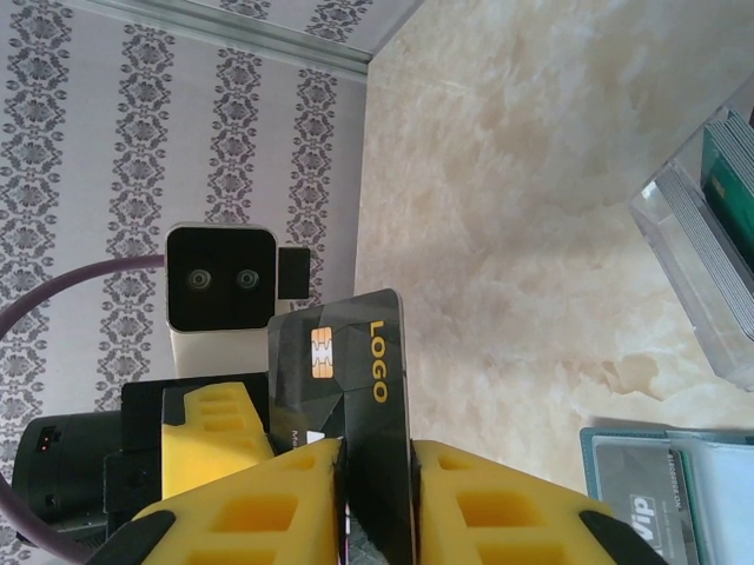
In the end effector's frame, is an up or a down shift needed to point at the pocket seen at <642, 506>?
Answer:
You'd move down.
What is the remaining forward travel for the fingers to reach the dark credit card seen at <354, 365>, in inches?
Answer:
About 0.4in, forward only.
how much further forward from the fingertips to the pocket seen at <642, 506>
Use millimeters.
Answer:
Around 117mm forward.
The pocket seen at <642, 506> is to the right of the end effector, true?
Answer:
Yes.
